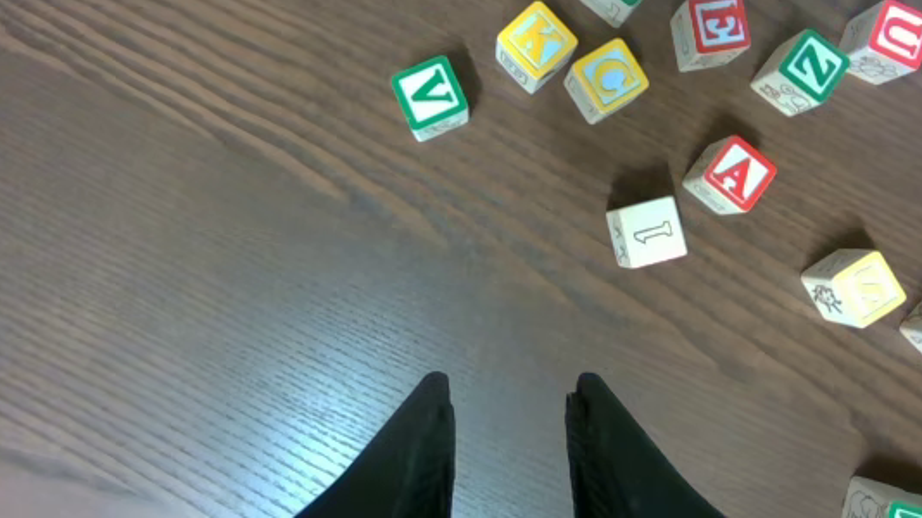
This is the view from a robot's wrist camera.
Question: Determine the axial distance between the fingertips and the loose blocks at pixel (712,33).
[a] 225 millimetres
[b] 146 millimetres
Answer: a

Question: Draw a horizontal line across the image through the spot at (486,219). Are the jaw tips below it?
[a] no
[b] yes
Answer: b

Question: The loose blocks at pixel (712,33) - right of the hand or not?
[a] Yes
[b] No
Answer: a

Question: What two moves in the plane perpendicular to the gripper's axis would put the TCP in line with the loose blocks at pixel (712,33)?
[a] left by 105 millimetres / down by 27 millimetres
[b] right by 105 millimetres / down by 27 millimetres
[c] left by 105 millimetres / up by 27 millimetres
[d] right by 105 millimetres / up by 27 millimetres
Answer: d

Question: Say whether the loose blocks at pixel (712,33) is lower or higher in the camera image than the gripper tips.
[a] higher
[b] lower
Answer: a

